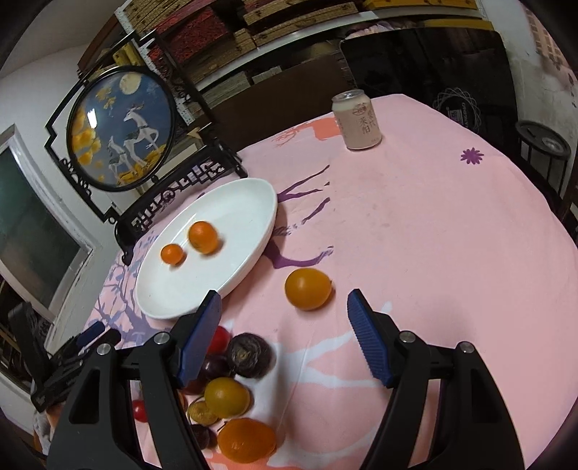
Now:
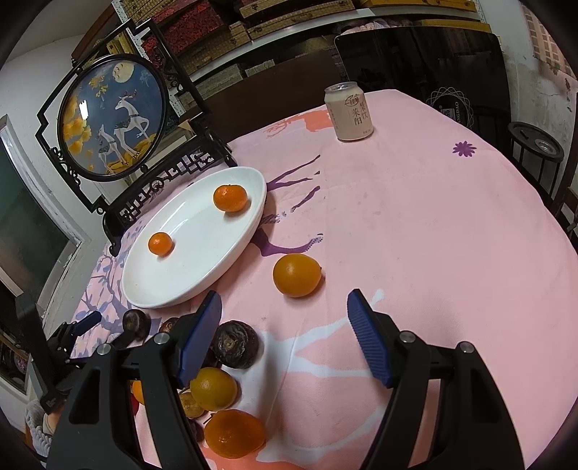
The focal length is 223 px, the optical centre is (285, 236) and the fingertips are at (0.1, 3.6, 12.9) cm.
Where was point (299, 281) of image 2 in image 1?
[309, 294]
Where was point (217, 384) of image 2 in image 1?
[230, 394]
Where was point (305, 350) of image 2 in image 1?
[315, 361]
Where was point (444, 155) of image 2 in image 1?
[452, 163]
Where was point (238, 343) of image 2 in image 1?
[251, 355]
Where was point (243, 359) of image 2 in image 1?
[256, 370]
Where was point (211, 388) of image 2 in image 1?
[225, 397]
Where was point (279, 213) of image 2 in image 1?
[290, 226]
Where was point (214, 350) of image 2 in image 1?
[228, 361]
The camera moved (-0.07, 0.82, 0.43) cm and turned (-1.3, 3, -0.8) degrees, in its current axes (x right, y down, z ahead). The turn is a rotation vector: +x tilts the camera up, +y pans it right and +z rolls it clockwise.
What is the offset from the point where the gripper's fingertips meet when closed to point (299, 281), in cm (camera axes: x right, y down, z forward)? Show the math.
In image 1: (309, 294)
Lens distortion: small
Corrected for the turn = (309, 294) rotated by (1.3, -3, 0.8) degrees = (296, 289)
Disparity in y = 289 − 281 = 8 px, too small to triangulate
Depth ≈ 16.7 cm
Right of the camera = (x − centre x) × depth / focal length = (299 − 285) × 16.7 / 223 = 1.0 cm
Down from the camera = (y − centre y) × depth / focal length = (281 − 236) × 16.7 / 223 = 3.4 cm
From the fingertips = (right, down, depth) − fingertips = (1.0, 3.4, 16.7) − (0.1, 3.6, 12.9) = (0.9, -0.2, 3.8) cm
Between the fingers? no
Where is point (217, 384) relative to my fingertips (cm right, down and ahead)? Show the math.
In image 1: (230, 394)
Lens distortion: too large to triangulate
Depth ≈ 12.6 cm
Right of the camera ≈ -4.8 cm
Down from the camera ≈ 10.5 cm
From the fingertips = (right, down, depth) − fingertips = (-4.8, 10.5, 12.6) − (0.1, 3.6, 12.9) = (-4.9, 6.9, -0.3) cm
Between the fingers? no
